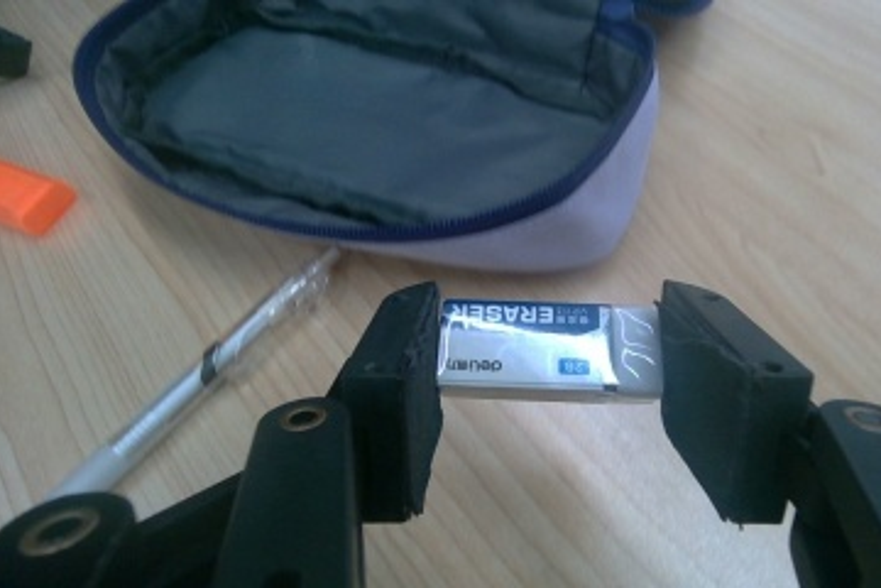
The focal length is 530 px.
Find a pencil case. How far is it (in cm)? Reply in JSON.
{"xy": [414, 128], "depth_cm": 22.3}
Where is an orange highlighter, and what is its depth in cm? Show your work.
Location: (30, 199)
Edges: (13, 226), (32, 173)
Span in the image = √((32 - 13)² + (226 - 173)²) = 56 px
Actual span ≈ 2.3 cm
Distance from the camera = focal length · actual span / span in the image = 530 · 2.3 / 56 = 21.8 cm
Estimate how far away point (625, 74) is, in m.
0.21
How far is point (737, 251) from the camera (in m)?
0.20
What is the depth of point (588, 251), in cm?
18.0
